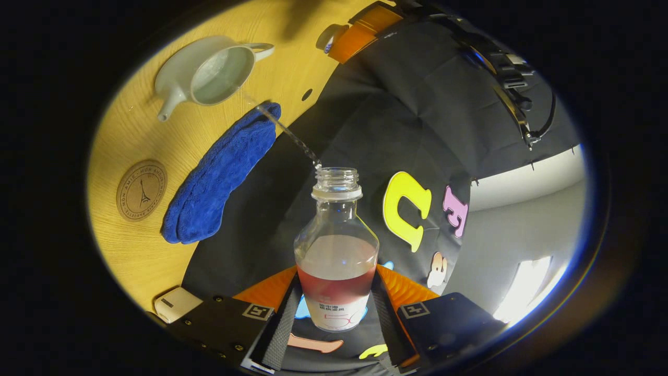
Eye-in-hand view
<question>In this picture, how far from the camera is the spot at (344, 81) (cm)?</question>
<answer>50.8 cm</answer>
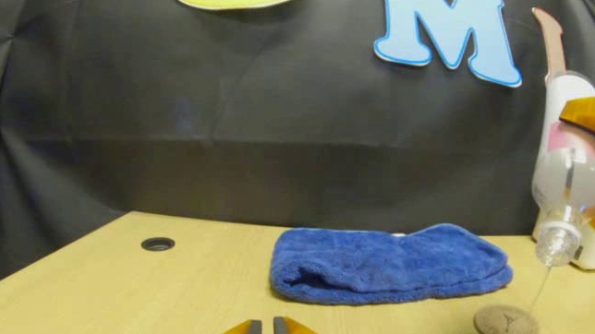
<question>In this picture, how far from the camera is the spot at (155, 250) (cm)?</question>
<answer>42.2 cm</answer>
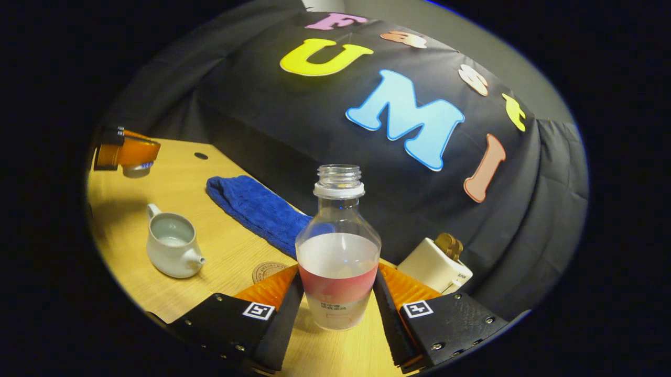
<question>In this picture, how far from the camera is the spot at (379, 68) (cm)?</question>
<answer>44.0 cm</answer>
